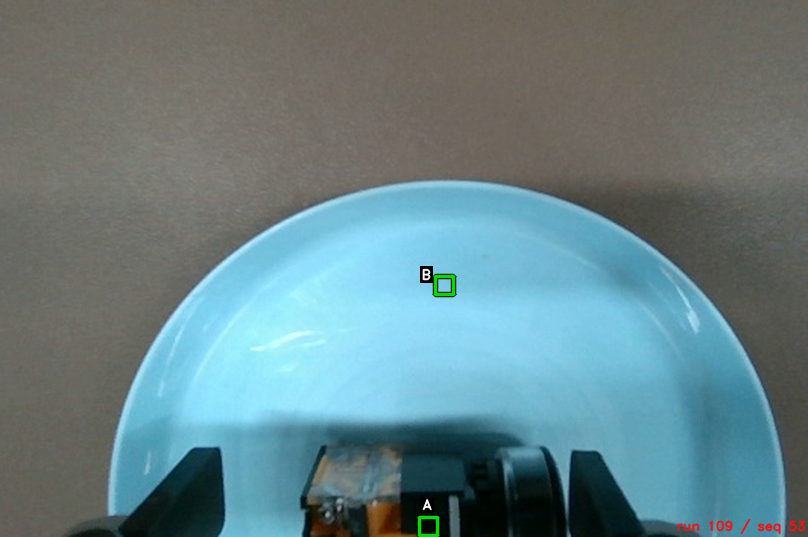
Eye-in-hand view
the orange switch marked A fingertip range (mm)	23
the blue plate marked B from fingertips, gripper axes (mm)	13 to the right / 55 up / 9 forward
